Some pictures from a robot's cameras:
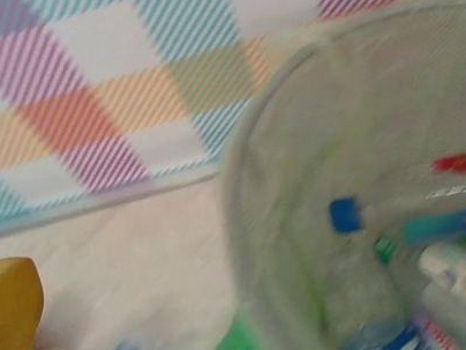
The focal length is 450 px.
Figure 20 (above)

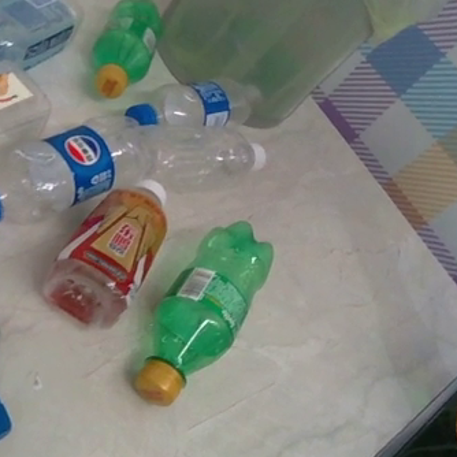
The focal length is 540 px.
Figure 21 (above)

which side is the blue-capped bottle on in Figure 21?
left

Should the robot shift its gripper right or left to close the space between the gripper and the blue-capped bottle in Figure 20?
right

